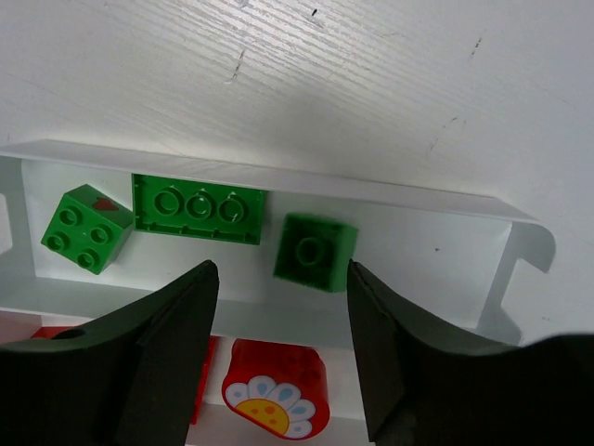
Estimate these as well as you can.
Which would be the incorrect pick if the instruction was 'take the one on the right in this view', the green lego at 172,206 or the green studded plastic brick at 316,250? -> the green lego
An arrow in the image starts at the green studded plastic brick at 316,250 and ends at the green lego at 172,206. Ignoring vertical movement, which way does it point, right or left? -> left
